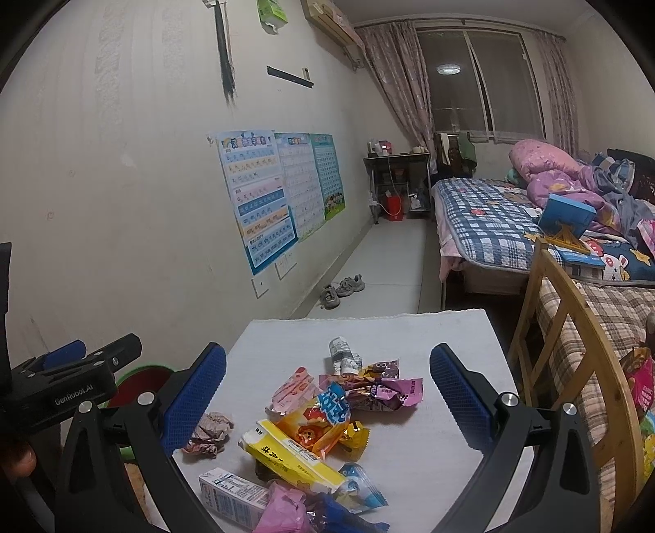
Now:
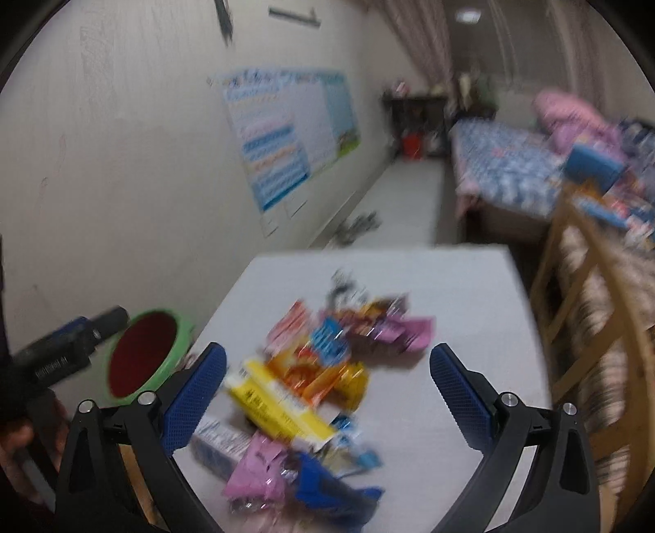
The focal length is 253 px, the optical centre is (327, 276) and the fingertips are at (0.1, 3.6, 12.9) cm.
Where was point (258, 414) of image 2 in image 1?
[279, 465]
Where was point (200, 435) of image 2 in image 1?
[216, 485]
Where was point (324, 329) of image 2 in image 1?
[330, 391]
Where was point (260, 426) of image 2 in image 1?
[281, 475]
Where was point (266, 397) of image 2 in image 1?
[282, 451]
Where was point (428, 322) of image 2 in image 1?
[419, 381]
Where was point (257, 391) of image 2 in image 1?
[273, 446]
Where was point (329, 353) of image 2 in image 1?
[336, 412]
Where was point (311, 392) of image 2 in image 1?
[320, 445]
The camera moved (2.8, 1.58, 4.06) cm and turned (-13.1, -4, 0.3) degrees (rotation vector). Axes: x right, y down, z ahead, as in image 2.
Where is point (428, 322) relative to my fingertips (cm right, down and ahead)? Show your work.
Match in image 1: (419, 381)
Lens distortion: too large to triangulate
Estimated depth ≈ 29.7 cm
Right of the camera ≈ 12.6 cm
Down from the camera ≈ 5.8 cm
Offset = (right, down, depth) − fingertips = (12.6, 5.8, 29.7) − (0.1, 3.6, 12.9) = (12.5, 2.2, 16.8) cm
Between the fingers? no
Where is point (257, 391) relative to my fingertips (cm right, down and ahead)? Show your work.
Match in image 1: (273, 446)
Lens distortion: significant, but it mostly cancels in the depth
Without the rotation = (273, 446) rotated by (13.1, 4, -0.3) degrees = (297, 371)
Shift in x = 297 − 257 = 40 px
Pixels from centre = 297 − 327 = -30 px
Depth = (focal length × move right − pixels from centre × move ahead) / shift = (253 × 2.8 − (-30) × 4.06) / 40 = (708.4 − (-121.8)) / 40 = 830.2 / 40 = 20.8 cm
Right of the camera ≈ -6.5 cm
Down from the camera ≈ 10.5 cm
Offset = (right, down, depth) − fingertips = (-6.5, 10.5, 20.8) − (0.1, 3.6, 12.9) = (-6.6, 6.9, 7.9) cm
Between the fingers? no
